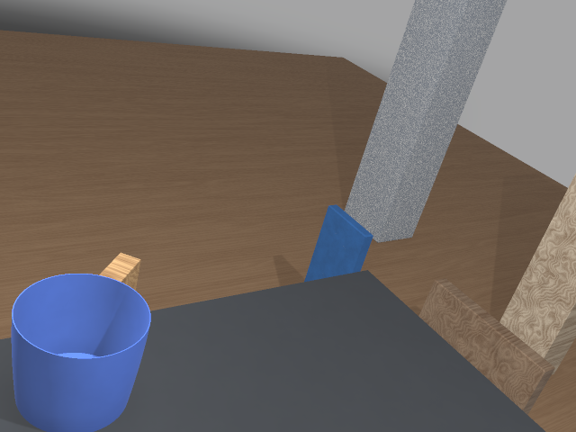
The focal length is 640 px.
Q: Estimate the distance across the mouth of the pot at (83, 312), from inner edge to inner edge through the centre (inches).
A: 7.5
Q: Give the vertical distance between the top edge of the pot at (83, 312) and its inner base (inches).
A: 6.1
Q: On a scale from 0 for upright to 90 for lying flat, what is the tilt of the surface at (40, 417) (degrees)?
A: 6
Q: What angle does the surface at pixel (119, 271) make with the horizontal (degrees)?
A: 0
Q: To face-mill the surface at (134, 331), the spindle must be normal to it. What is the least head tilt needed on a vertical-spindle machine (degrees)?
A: 86
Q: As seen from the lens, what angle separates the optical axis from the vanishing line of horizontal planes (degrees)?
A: 27
